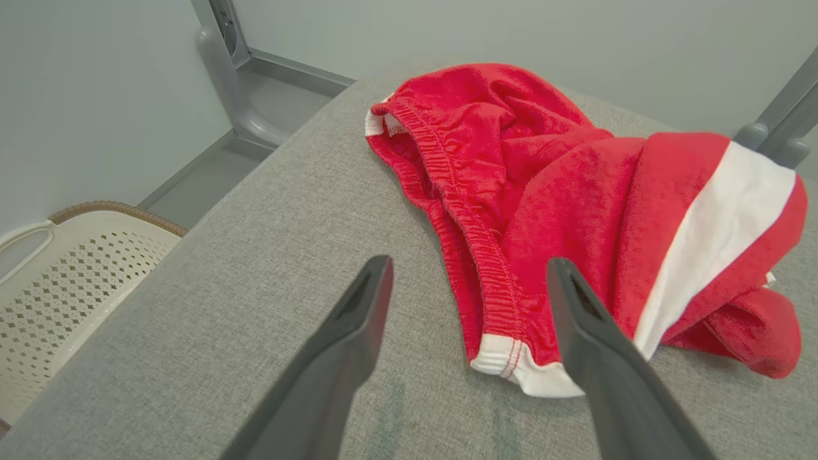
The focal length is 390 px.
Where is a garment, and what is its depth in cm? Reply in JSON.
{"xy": [670, 210], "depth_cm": 16.8}
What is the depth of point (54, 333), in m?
0.492
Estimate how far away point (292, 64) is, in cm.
81.3
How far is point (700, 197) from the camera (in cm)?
16.7
